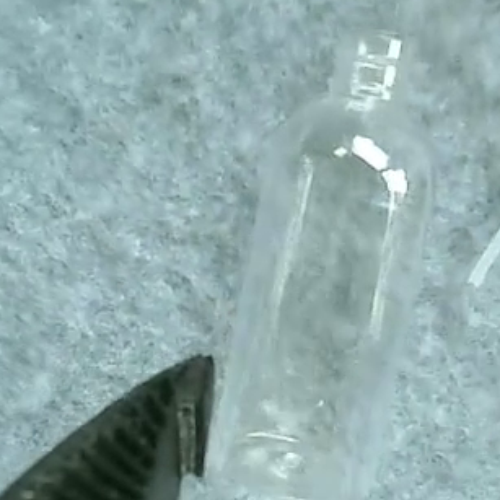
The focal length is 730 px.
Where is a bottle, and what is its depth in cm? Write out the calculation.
Location: (323, 308)
Opposite edges: (288, 498), (375, 34)
Apparent span = sqrt((375 - 288)^2 + (498 - 34)^2) = 472 px
Real span: about 12.9 cm
Distance from the camera = focal length * real span / apparent span = 730 * 12.9 / 472 = 20.0 cm
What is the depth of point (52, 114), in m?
0.187
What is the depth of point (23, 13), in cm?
18.3
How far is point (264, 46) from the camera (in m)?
0.188
